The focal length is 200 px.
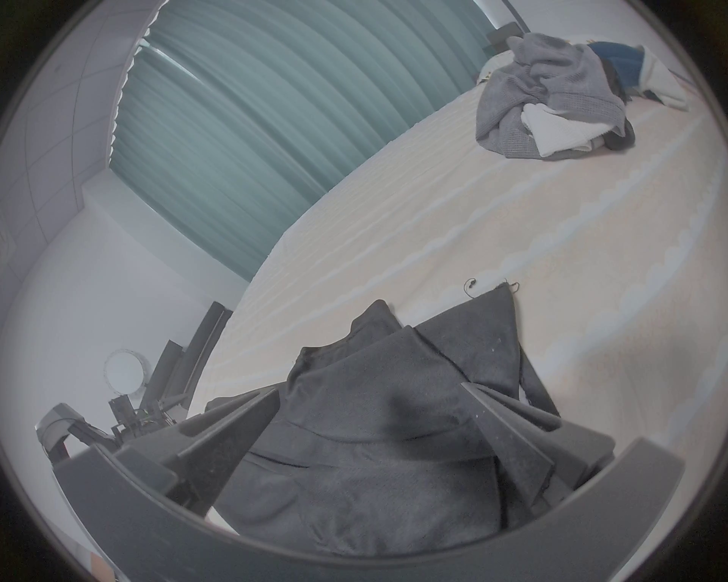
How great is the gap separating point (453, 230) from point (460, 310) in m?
0.106

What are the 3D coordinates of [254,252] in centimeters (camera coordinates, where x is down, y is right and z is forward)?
(-42.9, -120.3, 198.4)

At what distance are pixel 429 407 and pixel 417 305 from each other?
0.090 metres

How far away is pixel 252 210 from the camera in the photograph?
1.596 metres

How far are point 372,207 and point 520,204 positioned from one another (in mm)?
303

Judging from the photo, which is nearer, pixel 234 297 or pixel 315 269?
pixel 315 269

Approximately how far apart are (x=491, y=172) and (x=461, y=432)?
0.281m

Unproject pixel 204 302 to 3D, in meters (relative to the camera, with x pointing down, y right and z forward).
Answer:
(0.121, -1.833, 1.879)

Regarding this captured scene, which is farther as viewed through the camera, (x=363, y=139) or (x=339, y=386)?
(x=363, y=139)

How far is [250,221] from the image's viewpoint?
168.1 cm

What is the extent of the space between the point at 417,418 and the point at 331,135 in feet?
5.066

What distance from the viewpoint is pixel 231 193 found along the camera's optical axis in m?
1.460

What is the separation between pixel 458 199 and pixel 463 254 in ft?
0.319

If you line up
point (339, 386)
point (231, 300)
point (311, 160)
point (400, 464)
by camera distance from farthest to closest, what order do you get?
point (231, 300) → point (311, 160) → point (339, 386) → point (400, 464)

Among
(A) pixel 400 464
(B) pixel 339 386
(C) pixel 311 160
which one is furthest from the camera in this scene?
(C) pixel 311 160

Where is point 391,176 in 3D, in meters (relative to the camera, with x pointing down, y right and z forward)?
(-0.293, 0.070, 0.456)

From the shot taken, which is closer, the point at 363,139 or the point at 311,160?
the point at 363,139

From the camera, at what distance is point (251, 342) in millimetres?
436

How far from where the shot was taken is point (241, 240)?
1.863m

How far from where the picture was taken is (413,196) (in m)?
0.304

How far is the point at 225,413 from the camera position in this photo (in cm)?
5.7

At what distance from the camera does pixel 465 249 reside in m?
0.169

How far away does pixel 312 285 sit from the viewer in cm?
36.6
